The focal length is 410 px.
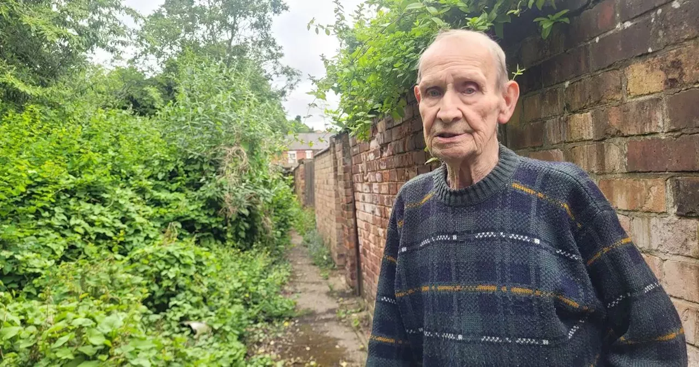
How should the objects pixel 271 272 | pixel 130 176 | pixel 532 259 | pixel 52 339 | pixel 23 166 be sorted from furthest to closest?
pixel 271 272
pixel 130 176
pixel 23 166
pixel 52 339
pixel 532 259

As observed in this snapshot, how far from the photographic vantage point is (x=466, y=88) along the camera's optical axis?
3.59 ft

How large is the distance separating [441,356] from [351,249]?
4.43 meters

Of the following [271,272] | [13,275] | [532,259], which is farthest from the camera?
[271,272]

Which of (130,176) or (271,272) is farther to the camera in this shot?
(271,272)

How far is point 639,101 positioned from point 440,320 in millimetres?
880

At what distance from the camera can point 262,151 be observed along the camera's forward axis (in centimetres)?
668

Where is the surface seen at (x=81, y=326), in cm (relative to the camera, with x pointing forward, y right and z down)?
(217, -143, 76)

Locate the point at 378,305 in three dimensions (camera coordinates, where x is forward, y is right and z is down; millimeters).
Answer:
(1315, 92, 392)

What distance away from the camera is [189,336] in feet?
11.1

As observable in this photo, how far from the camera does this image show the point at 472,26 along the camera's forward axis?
166 centimetres

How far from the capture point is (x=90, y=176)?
4355 millimetres

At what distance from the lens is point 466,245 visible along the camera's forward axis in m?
1.09

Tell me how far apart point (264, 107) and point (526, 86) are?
20.2ft

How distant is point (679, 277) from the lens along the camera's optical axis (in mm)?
1156

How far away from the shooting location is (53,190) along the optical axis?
13.2 ft

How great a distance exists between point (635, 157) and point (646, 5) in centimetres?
44

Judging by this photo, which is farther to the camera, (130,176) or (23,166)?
(130,176)

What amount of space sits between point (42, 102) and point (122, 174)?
14.8ft

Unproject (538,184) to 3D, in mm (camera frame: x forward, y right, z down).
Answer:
(1044, 485, 3)

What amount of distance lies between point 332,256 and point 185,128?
3326mm

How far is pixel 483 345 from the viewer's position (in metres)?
1.01

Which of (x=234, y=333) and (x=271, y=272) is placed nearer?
(x=234, y=333)
